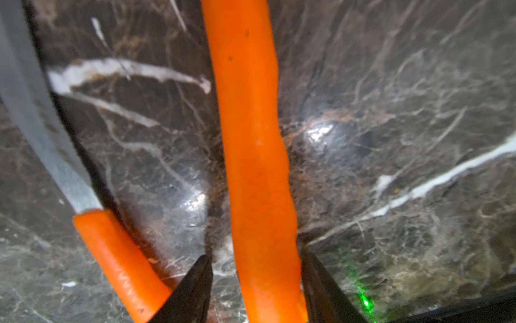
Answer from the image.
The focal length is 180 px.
[request] Which way is the orange sickle handle at column 142, row 292 from the fingertips, left or right, and how far?
[reply] left: 5.8 centimeters
[request] vertical offset, wrist-cam image, gripper line to the orange sickle handle at column 142, row 292
[reply] down: 0.8 centimeters
